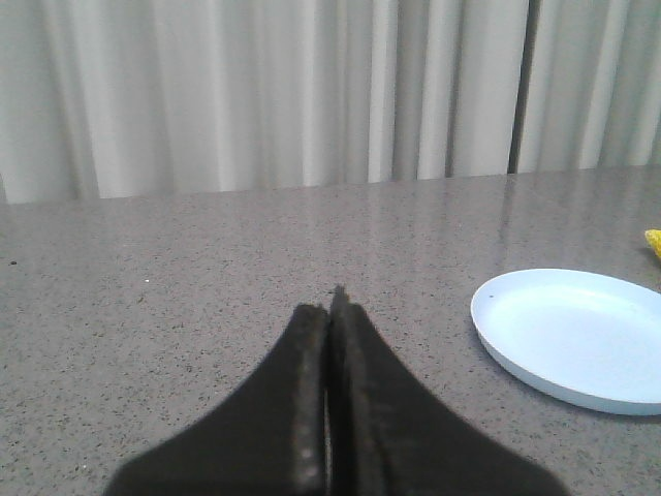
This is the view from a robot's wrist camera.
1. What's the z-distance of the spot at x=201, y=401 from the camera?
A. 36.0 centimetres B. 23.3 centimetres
A
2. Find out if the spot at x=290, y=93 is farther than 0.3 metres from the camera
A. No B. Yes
B
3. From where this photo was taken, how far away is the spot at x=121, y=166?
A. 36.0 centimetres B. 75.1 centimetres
B
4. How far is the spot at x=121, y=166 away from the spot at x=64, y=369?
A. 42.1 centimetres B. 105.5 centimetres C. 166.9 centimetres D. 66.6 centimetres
A
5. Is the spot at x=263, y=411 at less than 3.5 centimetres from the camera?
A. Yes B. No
B
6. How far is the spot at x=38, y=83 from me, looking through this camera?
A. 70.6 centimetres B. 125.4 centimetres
A
